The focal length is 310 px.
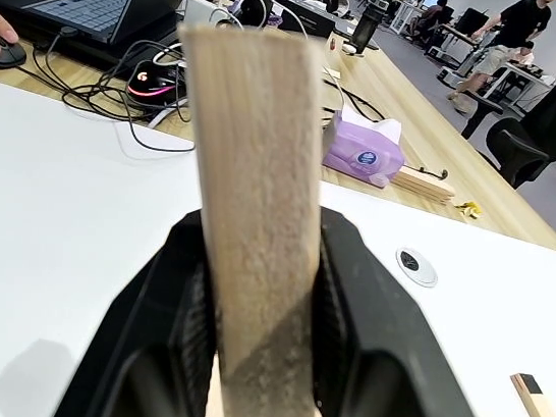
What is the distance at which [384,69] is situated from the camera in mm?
1193

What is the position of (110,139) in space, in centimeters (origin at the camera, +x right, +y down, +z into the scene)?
(-19.8, -8.2, 35.7)

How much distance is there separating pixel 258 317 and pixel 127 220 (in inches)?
10.49

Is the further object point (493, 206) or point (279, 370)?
point (493, 206)

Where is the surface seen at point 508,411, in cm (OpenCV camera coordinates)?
(22.2, 19.5, 30.7)

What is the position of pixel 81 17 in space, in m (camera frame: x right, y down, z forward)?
(-0.298, -0.290, 0.454)

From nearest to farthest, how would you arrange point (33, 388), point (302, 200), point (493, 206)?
point (302, 200) → point (33, 388) → point (493, 206)

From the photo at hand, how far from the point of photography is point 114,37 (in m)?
0.430

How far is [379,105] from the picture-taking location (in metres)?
0.862

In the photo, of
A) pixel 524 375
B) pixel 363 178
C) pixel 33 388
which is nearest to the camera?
pixel 33 388

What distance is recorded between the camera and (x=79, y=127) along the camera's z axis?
352 millimetres

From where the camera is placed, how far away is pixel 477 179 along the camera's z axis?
0.730m

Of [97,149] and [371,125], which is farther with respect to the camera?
[371,125]

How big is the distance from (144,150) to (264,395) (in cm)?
35.5

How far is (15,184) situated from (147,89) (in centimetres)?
21.2

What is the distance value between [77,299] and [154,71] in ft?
1.066

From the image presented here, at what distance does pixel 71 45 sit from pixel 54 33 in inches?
1.10

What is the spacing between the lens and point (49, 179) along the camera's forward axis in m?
0.287

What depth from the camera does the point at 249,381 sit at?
0.227 feet

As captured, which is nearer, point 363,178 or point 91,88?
point 91,88

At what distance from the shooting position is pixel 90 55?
0.439 meters

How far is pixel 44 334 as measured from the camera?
203 mm

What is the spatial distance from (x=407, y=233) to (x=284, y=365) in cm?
42.9
